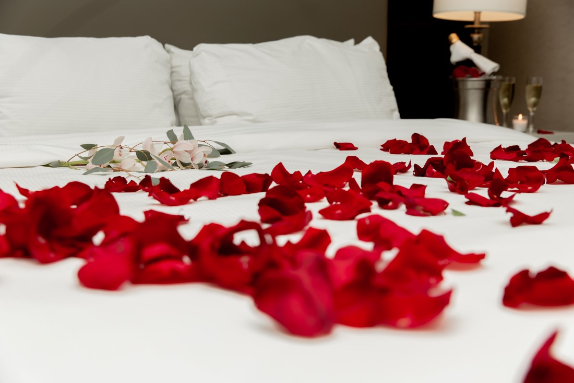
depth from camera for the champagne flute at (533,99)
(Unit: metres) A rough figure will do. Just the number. 3.3
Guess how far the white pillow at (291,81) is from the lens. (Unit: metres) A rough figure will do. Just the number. 2.8
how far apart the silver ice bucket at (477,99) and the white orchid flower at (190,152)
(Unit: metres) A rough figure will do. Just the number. 1.8
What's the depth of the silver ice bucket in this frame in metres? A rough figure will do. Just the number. 3.3
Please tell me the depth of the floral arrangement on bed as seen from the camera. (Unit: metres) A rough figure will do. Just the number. 1.9
